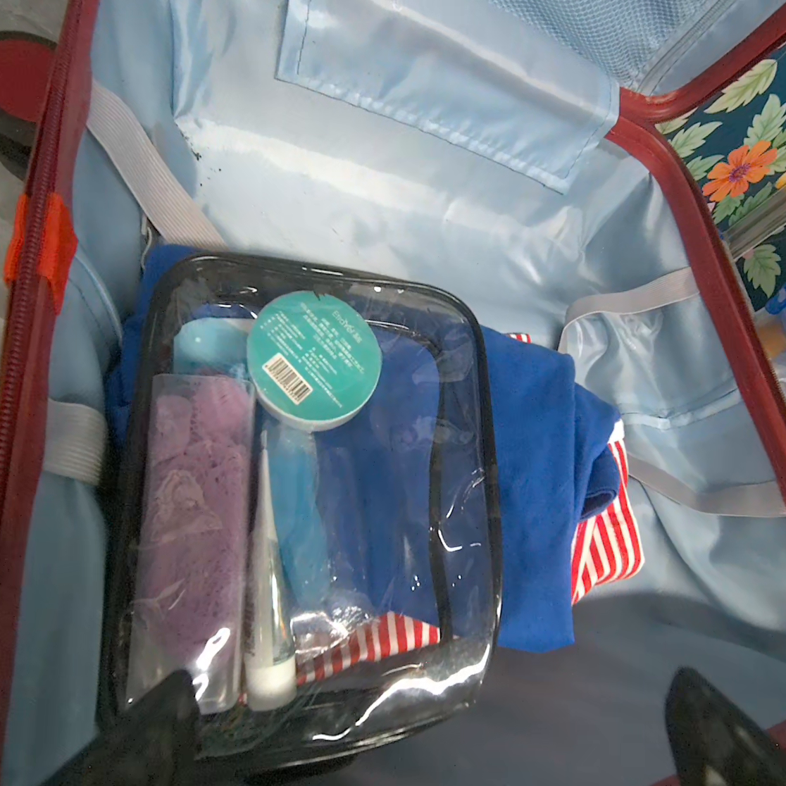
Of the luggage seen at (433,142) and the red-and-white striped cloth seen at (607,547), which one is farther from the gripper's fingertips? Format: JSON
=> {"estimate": "luggage"}
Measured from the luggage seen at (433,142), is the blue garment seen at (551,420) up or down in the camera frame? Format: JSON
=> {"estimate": "down"}
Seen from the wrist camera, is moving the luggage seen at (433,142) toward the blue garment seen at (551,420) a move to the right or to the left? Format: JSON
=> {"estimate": "right"}
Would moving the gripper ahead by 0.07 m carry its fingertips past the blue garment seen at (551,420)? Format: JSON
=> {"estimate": false}
